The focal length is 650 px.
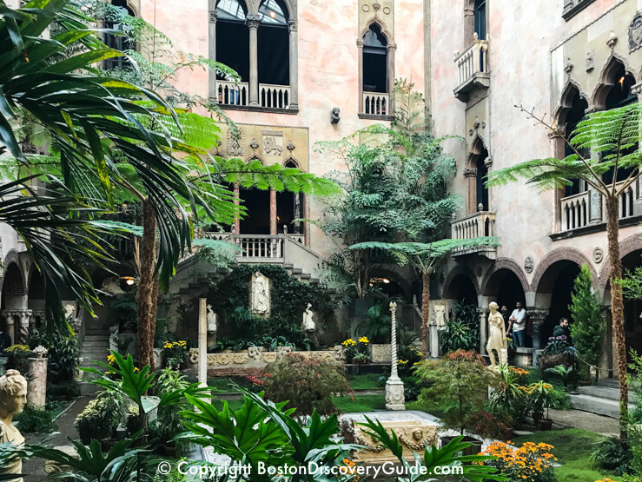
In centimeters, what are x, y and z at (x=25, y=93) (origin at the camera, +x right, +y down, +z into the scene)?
(-118, -59, 258)

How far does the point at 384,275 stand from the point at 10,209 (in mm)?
19174

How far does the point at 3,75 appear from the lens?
8.13ft

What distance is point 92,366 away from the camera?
1732cm

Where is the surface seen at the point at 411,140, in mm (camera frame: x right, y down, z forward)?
(3001, -3348, 21732)

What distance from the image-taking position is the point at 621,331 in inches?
353

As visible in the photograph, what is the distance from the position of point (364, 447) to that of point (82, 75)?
201cm

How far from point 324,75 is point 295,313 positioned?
824cm

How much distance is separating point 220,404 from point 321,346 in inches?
290

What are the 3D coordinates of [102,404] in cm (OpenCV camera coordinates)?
(-295, 221, 881)

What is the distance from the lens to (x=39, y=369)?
12107 mm

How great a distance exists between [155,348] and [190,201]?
49.3 ft

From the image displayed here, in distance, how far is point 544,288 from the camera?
16282 mm

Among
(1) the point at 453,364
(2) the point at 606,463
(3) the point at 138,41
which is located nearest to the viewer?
(2) the point at 606,463

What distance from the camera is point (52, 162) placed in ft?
25.6

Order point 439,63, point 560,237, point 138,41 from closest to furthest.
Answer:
point 560,237 < point 138,41 < point 439,63

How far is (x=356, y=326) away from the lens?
20.2 metres

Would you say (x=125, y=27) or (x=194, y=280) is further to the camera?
(x=194, y=280)

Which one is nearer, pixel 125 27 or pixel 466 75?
pixel 125 27

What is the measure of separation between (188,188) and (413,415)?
33.8 ft

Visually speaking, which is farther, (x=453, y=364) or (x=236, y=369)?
(x=236, y=369)

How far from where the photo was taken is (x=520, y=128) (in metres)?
17.0

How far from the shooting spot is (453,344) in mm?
18311
